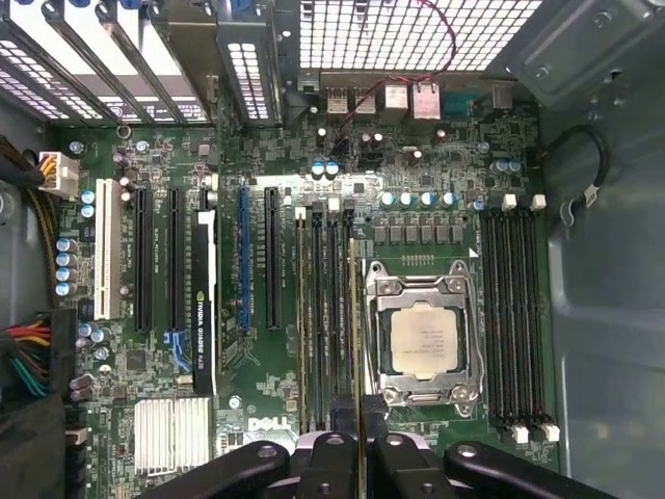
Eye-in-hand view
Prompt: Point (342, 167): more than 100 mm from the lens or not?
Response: yes

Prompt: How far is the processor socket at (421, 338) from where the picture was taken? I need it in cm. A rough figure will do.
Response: The depth is 26 cm.

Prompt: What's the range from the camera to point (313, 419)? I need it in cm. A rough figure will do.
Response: Its depth is about 26 cm.

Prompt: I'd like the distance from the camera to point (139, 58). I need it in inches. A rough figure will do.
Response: I'd estimate 7 in.

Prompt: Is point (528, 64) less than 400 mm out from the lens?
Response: yes

